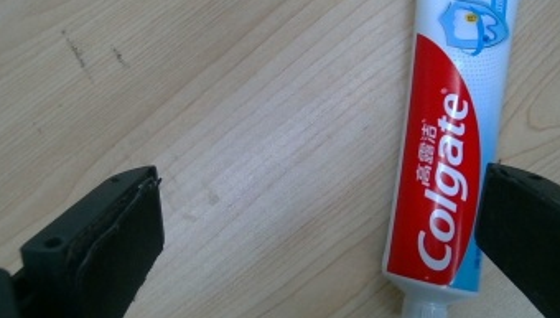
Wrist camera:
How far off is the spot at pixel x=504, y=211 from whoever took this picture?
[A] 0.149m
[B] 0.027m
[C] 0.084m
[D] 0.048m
C
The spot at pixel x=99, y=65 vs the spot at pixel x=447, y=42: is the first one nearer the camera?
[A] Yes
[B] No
B
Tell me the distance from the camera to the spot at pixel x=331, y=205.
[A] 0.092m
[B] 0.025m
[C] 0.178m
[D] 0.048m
C
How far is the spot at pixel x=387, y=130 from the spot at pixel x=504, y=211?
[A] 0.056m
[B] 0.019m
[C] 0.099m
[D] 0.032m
C
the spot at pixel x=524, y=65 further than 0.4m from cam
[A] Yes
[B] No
B
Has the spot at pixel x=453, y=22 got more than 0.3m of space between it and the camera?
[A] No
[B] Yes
A
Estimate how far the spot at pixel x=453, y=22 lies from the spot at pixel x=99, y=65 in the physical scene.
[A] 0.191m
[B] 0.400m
A
